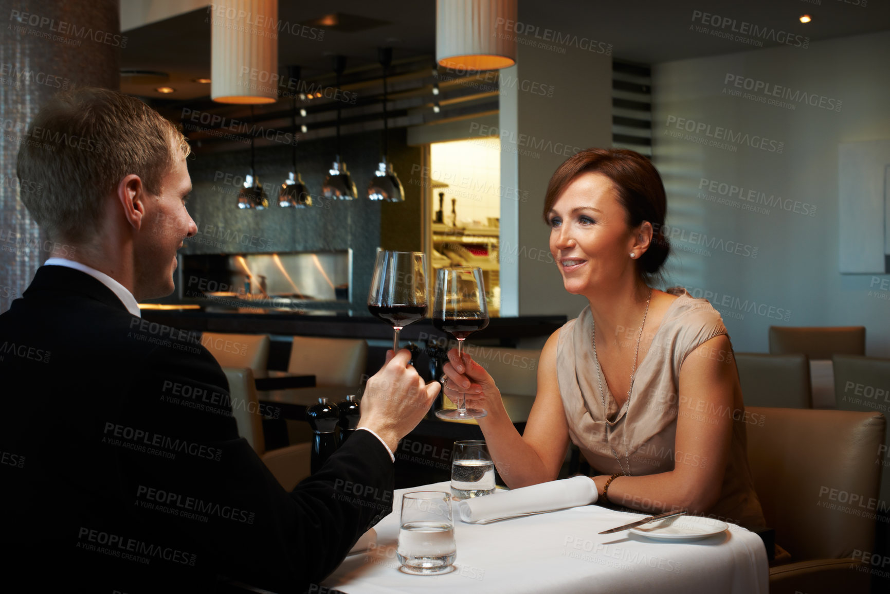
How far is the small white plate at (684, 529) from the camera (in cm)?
128.5
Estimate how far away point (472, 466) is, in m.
1.57
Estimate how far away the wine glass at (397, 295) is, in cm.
145.0
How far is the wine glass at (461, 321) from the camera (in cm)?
156.8
